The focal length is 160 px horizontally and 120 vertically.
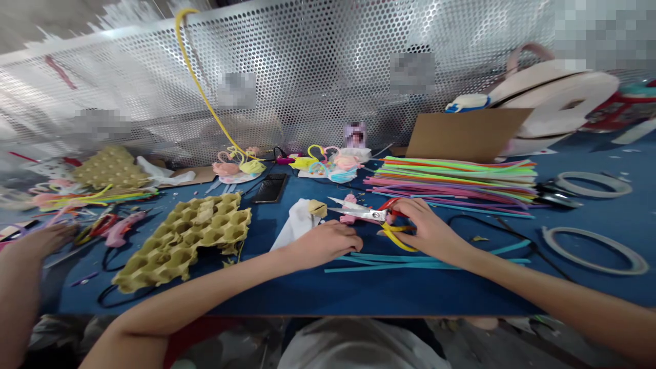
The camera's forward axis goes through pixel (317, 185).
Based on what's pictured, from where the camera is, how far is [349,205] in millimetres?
237

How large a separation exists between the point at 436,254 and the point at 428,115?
41.9 centimetres

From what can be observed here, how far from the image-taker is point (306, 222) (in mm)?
371

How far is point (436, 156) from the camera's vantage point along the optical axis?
1.531ft

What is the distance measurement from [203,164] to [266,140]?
361 millimetres

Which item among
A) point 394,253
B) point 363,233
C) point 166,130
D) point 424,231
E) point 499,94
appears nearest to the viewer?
point 424,231

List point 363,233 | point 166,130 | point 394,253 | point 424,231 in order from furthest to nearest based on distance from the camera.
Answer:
point 166,130, point 363,233, point 394,253, point 424,231

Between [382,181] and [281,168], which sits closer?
[382,181]

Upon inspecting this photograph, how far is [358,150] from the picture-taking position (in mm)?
561

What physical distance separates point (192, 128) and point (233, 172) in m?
0.258

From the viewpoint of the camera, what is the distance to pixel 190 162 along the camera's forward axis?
71.1 centimetres

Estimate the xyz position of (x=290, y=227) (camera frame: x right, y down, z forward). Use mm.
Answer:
(-61, 127, 366)

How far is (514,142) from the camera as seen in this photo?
40.3 centimetres

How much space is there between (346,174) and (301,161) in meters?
0.170

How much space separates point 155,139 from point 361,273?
2.737 ft

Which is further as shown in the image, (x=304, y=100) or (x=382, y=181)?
(x=304, y=100)

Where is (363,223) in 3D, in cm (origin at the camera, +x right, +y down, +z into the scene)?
(10.0, 11.2, 34.9)

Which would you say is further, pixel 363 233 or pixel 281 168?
pixel 281 168

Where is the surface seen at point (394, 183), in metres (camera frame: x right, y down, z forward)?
(0.204, -0.005, 0.425)

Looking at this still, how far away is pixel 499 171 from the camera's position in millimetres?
378

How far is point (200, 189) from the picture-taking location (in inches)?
22.85

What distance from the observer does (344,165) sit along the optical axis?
0.498 metres

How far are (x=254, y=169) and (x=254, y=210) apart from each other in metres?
0.211
